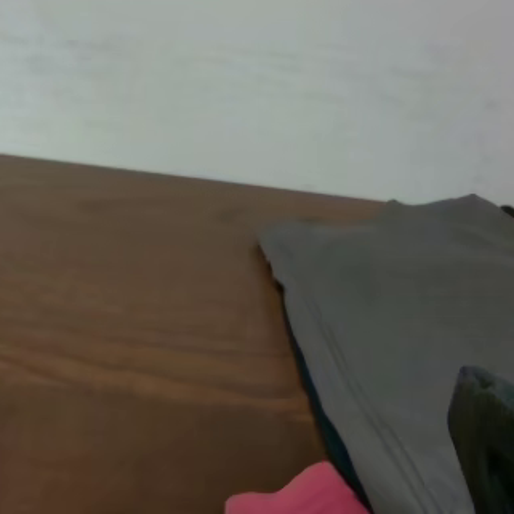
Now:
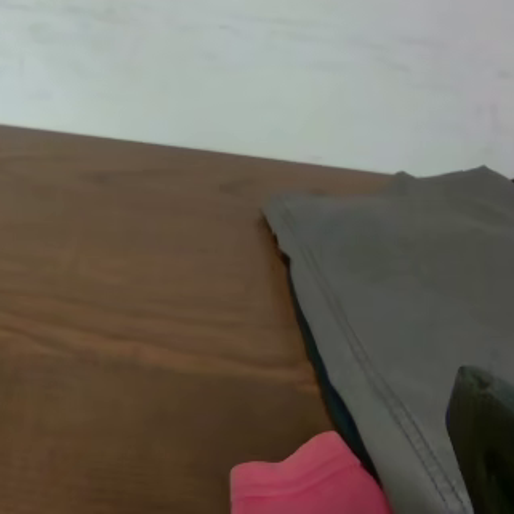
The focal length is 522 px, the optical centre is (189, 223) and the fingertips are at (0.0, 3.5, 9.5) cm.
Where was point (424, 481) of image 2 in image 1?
[417, 511]
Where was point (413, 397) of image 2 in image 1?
[405, 427]
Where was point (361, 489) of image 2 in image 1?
out of view
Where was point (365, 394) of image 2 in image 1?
[358, 424]
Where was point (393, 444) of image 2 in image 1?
[385, 473]
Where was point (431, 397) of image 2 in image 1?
[423, 425]
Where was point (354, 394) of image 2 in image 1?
[347, 424]
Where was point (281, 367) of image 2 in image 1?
[275, 396]
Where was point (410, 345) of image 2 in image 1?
[402, 373]
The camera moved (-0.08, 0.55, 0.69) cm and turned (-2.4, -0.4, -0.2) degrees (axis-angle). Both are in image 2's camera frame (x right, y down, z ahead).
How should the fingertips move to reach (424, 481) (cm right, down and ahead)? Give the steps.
In image 1: (417, 511)
Lens distortion: small
Without the rotation = (417, 511) rotated by (2.4, 0.4, 0.2) degrees = (415, 485)
Shift in x = 415 - 424 = -9 px, too small to triangulate
Depth ≈ 22.7 cm
Right of the camera ≈ 10.4 cm
Down from the camera ≈ 11.3 cm
From the fingertips = (right, down, depth) - fingertips = (10.4, 11.3, 22.7) - (0.0, 3.5, 9.5) = (10.4, 7.8, 13.2) cm
Is that point where the fingertips would close? no
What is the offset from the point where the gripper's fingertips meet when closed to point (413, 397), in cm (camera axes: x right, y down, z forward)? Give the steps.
In image 1: (405, 427)
Lens distortion: small
Without the rotation = (405, 427) rotated by (2.4, 0.4, 0.2) degrees = (405, 403)
Shift in x = 405 - 413 = -8 px, too small to triangulate
Depth ≈ 27.2 cm
Right of the camera ≈ 11.8 cm
Down from the camera ≈ 9.2 cm
From the fingertips = (right, down, depth) - fingertips = (11.8, 9.2, 27.2) - (0.0, 3.5, 9.5) = (11.8, 5.7, 17.7) cm
Is that point where the fingertips would close? no
